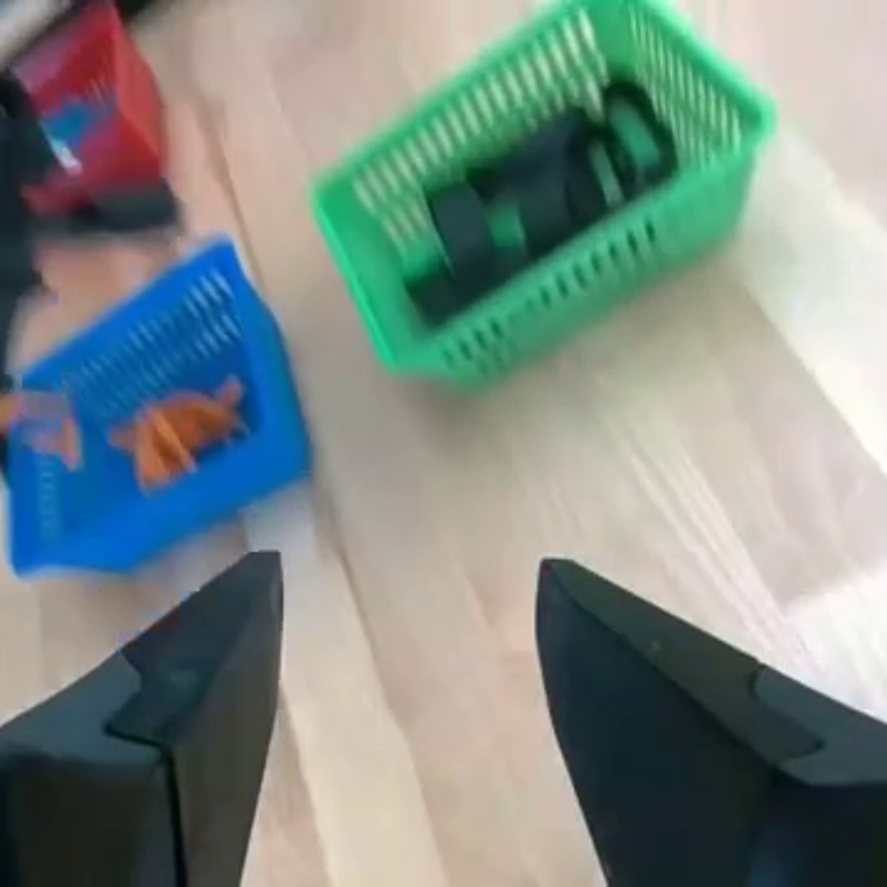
Q: Must the jaws be moved left so they line up with the blue basket at (186,336)?
1) Yes 2) No
A: 1) Yes
Q: Is the green basket at (538,75) leftward or rightward of the gripper?
1) right 2) left
A: 1) right
Q: How much further along its pointing direction must the tool tip go to reach the level of the green basket at (538,75)?
1) 12.5 centimetres 2) 27.0 centimetres
A: 2) 27.0 centimetres
Q: How far past the fingertips, in the pointing direction, is the blue basket at (186,336)?
1) 30.8 centimetres 2) 6.8 centimetres 3) 14.5 centimetres
A: 1) 30.8 centimetres
Q: Vertical offset of the green basket at (538,75) w.r.t. gripper axis, gripper frame.
1) 8.5 centimetres down 2) 8.5 centimetres up
A: 2) 8.5 centimetres up
